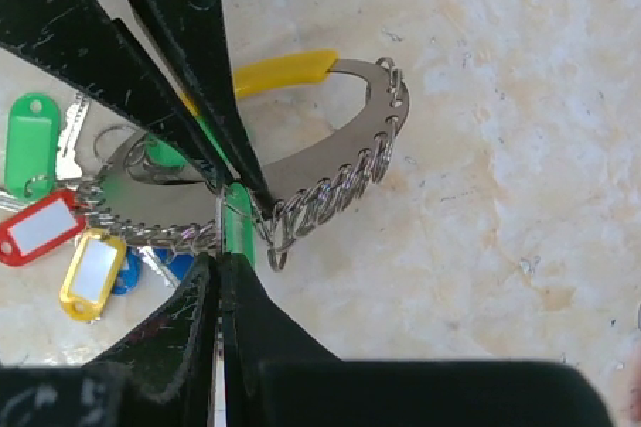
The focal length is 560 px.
### Of the yellow grip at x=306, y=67 or the yellow-tagged key at x=99, y=258, which one would someone be wrong to call the one on the left in this photo?
Options: the yellow-tagged key | the yellow grip
the yellow grip

### If you swept your eyes down from the top edge of the picture, which of the red tag at x=45, y=225 or the green tag at x=33, y=130 would you come to first?
Options: the green tag | the red tag
the green tag

### To push the yellow-tagged key at x=99, y=258 away from the yellow grip, which side of the yellow-tagged key at x=99, y=258 does my hand go on, right or left, from the camera's view?
Options: left | right
right

### Trimming the image upward from its lower edge, which of the yellow grip or the red tag at x=45, y=225 is the first to be trimmed off?
Options: the red tag | the yellow grip
the red tag

### Going by the picture, should the red tag at x=45, y=225 be shifted left or right to make it more off-centre?
Options: right | left
left

### Which of the yellow grip or the yellow-tagged key at x=99, y=258 leaves more empty space between itself and the bottom of the image?
Options: the yellow-tagged key | the yellow grip
the yellow grip

